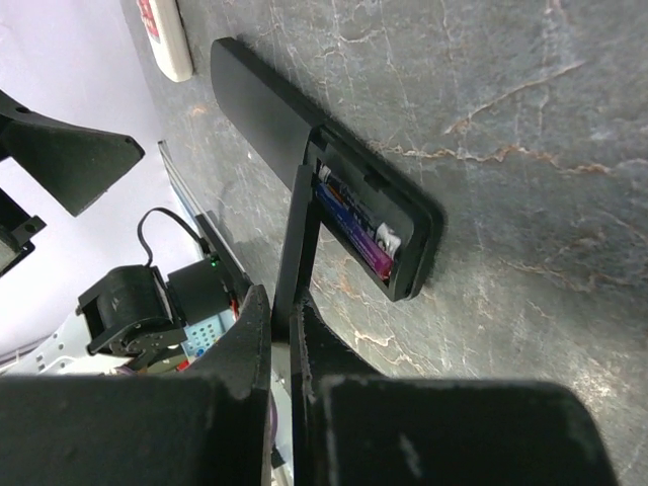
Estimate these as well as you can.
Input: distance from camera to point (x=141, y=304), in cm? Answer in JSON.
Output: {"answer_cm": 40.4}
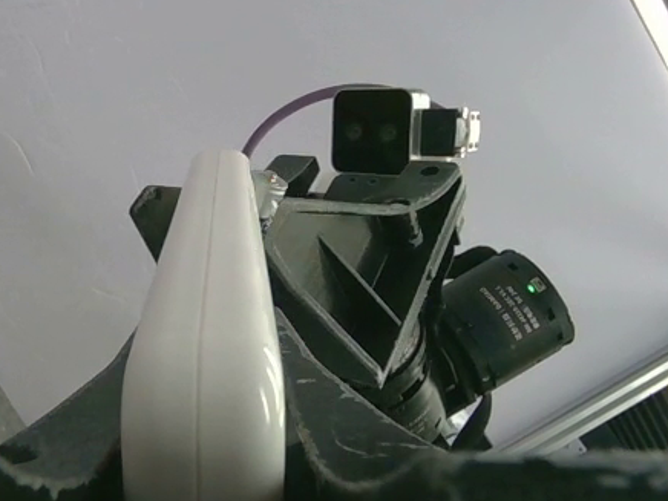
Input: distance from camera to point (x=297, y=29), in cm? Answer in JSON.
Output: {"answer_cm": 82.5}
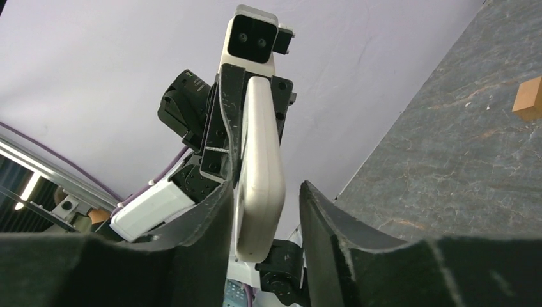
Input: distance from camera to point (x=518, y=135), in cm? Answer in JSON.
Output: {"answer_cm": 36.1}
